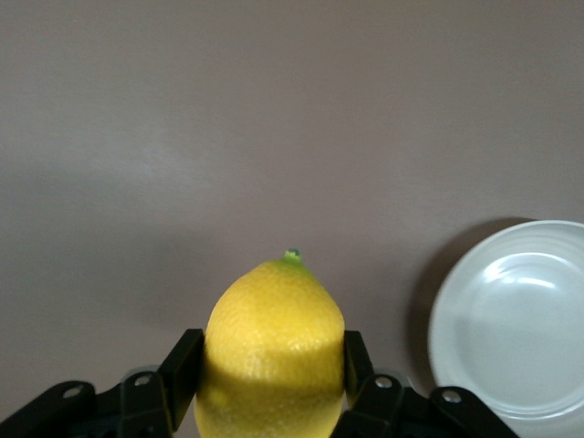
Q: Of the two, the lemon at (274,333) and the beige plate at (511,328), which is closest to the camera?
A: lemon
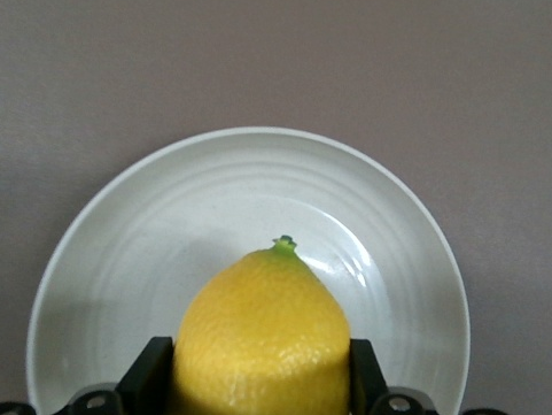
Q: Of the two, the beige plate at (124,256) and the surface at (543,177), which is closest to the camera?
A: beige plate at (124,256)
